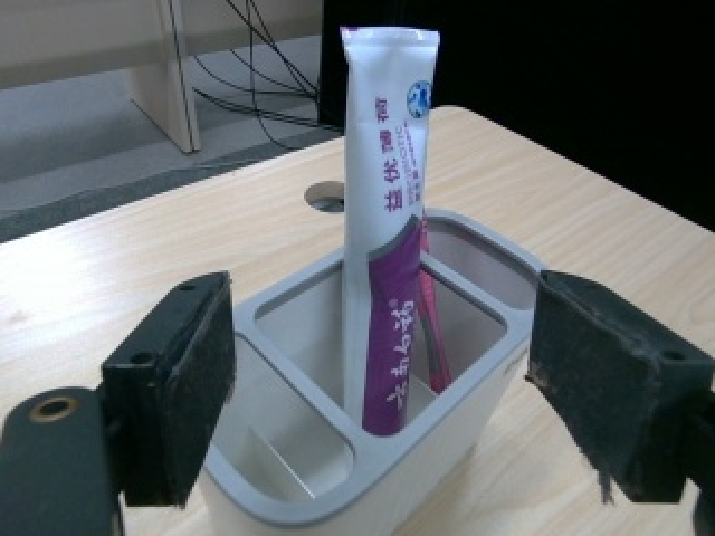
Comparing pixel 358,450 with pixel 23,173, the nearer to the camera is pixel 358,450.
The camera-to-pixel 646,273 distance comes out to 0.382 m.
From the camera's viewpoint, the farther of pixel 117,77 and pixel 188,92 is pixel 117,77.
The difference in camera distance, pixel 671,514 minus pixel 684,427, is 0.180 m.
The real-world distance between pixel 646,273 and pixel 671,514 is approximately 0.192 m.
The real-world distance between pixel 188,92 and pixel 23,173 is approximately 0.589 m.
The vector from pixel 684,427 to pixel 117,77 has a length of 2.440 m.
